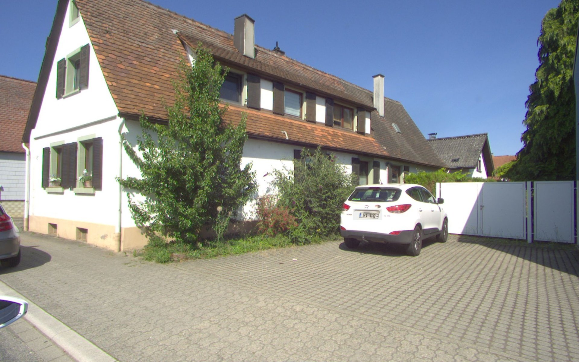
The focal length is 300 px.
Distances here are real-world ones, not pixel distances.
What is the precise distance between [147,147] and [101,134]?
7.11 feet

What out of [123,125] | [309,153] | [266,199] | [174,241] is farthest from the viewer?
[309,153]

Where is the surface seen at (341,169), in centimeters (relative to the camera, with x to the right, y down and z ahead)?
(175, -55, 997)

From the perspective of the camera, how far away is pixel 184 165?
259 inches

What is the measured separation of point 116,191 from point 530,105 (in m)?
16.8

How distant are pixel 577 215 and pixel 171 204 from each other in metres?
11.2

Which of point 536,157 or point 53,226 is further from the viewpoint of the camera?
point 536,157

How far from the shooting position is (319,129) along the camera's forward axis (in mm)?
11969

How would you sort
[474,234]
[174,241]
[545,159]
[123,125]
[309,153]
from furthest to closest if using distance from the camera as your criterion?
1. [545,159]
2. [474,234]
3. [309,153]
4. [174,241]
5. [123,125]

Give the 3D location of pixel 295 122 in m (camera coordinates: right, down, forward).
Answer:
(0.20, -2.36, 11.25)

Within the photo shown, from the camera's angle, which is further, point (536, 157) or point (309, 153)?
point (536, 157)

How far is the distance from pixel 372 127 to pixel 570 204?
28.2 feet

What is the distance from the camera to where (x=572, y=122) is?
1103 cm

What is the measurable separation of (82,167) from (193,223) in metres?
4.26

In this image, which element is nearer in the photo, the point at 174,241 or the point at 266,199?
the point at 174,241

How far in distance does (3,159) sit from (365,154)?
17746 millimetres

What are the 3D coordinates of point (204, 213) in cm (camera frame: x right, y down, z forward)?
(-202, 62, 704)

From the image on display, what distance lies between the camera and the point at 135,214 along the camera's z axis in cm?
705

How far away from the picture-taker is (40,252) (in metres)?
6.78

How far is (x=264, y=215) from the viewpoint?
7.99 metres

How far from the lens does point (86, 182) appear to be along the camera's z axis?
26.4ft

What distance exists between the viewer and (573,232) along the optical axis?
8.73 meters

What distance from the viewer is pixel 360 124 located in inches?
549
